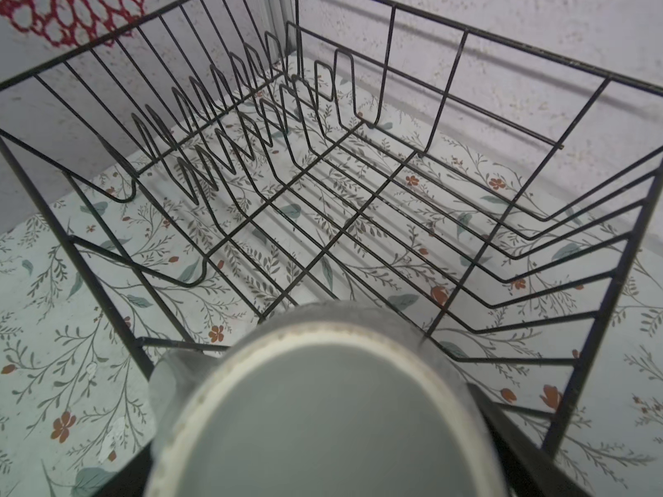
### Estimate the distance between the camera and the point at 607,64.
Approx. 23.1 cm.

### Estimate the distance between the camera and the point at 216,48.
Approx. 43.5 cm.

### Estimate the distance between the camera and the point at 599,408.
Approx. 20.3 cm.

